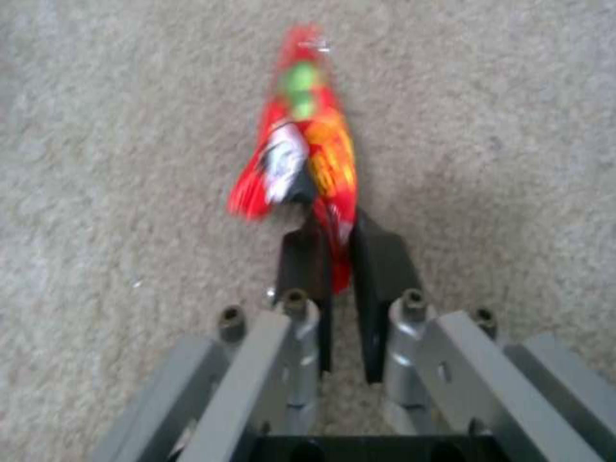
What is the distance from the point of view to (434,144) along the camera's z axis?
5.99 inches

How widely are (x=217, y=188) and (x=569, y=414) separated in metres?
0.141

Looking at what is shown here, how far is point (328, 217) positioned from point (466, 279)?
66 mm

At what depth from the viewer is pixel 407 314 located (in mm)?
85

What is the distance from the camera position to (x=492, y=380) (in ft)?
0.203

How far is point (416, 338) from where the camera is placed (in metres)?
0.082

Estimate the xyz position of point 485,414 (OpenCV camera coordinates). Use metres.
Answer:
(0.035, 0.028, 0.061)

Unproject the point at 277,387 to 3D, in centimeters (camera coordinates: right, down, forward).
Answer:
(-0.7, 2.7, 7.2)

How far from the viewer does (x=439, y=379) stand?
7.5 cm

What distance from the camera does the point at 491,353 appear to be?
0.067m

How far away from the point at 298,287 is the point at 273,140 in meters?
0.048

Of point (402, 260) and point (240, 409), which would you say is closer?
point (240, 409)

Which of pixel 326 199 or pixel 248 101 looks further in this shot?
pixel 248 101

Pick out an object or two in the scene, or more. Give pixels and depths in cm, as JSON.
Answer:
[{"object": "red packet", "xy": [301, 160], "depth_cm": 11.7}]

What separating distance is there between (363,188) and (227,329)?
0.091m

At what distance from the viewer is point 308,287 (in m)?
0.094

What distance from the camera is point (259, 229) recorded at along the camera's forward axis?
15.1cm

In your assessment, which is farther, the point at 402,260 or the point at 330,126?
the point at 330,126
